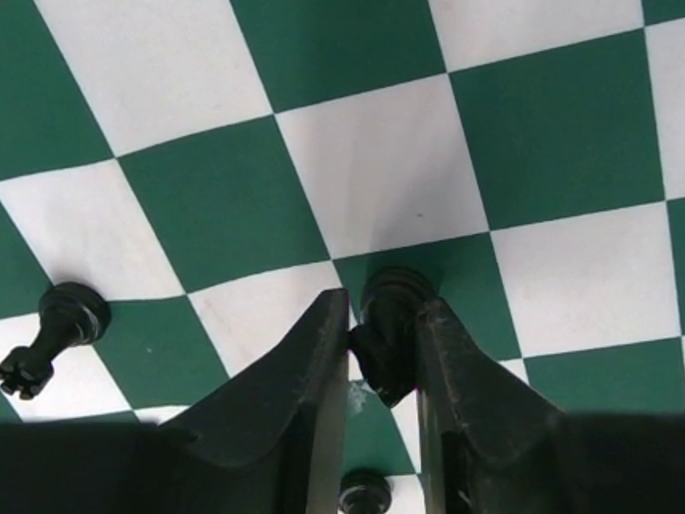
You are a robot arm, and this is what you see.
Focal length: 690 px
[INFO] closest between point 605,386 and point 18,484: Point 18,484
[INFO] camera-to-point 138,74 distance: 14.4 cm
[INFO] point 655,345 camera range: 15.9 cm
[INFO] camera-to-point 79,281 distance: 17.9 cm
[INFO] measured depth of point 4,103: 15.4 cm
